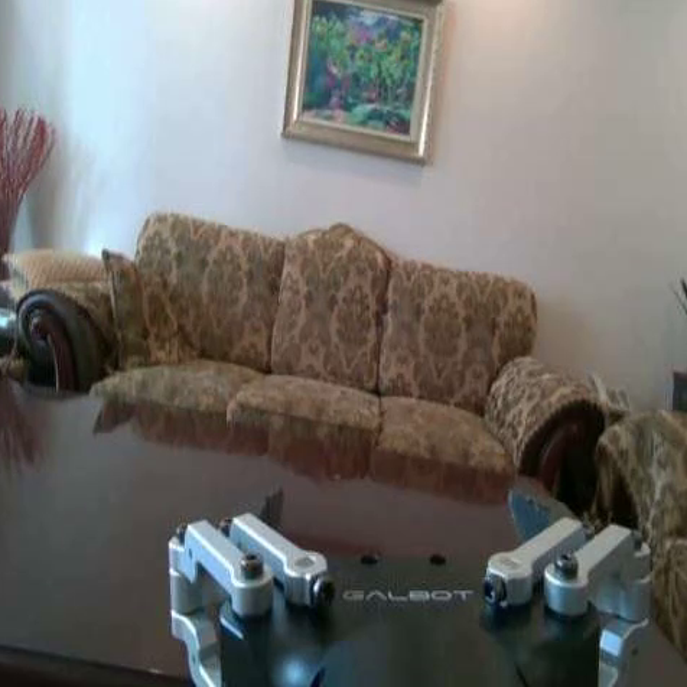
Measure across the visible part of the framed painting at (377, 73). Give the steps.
Actual size ≈ 79.0 cm
Edges: (290, 66), (435, 79)
Apparent size = √((435 − 290)² + (79 − 66)²) = 146 px
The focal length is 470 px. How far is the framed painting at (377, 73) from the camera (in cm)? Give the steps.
Depth = focal length × actual size / apparent size = 470 × 79.0 / 146 = 254.3 cm
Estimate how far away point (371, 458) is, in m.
1.348
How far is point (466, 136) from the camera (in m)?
2.580
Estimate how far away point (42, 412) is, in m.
1.235
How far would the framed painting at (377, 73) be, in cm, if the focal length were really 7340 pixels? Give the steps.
Depth = focal length × actual size / apparent size = 7340 × 79.0 / 146 = 3971.6 cm
